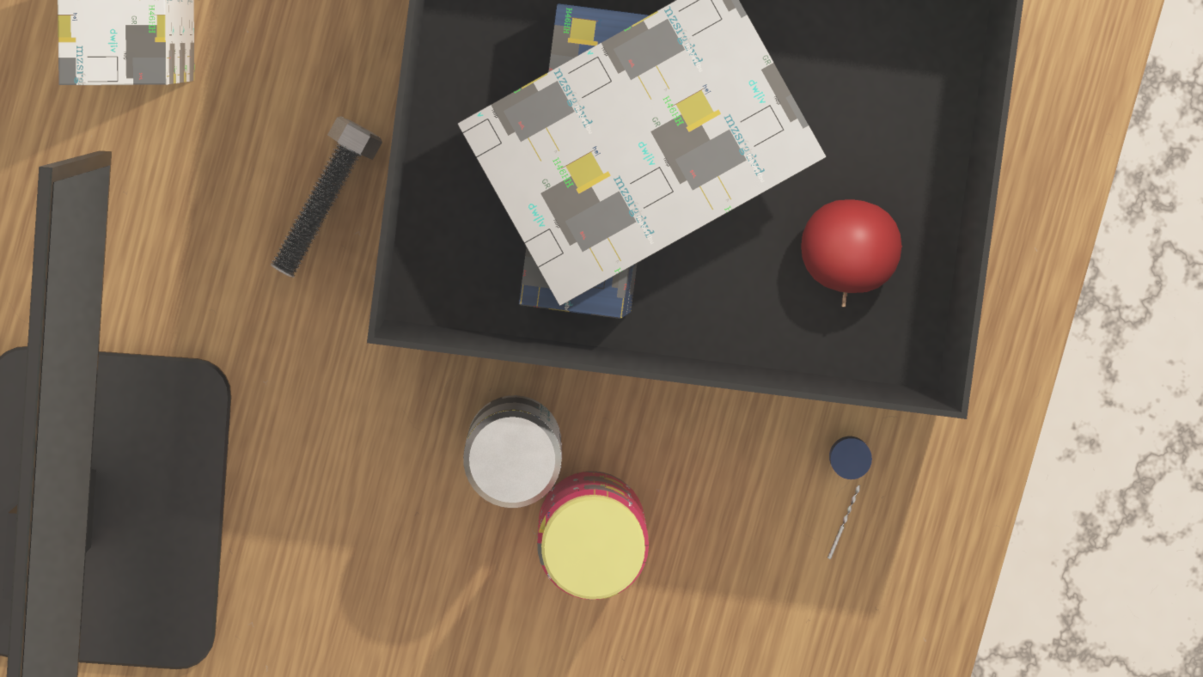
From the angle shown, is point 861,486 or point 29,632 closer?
point 29,632

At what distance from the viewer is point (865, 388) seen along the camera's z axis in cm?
275.8

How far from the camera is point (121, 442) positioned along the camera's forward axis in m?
2.822

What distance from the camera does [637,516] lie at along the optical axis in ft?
8.918

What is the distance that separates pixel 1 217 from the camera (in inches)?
110.98

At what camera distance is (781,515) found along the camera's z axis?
284.0 centimetres

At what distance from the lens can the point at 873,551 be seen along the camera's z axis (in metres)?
2.843

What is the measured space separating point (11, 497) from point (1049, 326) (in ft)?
2.423

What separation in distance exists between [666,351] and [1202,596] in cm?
98.6

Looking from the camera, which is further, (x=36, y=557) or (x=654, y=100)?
(x=654, y=100)

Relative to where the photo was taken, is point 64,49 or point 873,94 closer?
point 64,49

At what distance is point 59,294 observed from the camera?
2.451 metres

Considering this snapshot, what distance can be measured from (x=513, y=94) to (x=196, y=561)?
407 mm

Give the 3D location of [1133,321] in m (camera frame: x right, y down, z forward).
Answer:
(0.479, -0.015, 3.628)

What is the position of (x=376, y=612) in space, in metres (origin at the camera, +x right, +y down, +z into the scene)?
(-0.159, 0.194, 2.843)

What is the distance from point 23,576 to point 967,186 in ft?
2.516

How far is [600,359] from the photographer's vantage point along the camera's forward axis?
271.6 cm
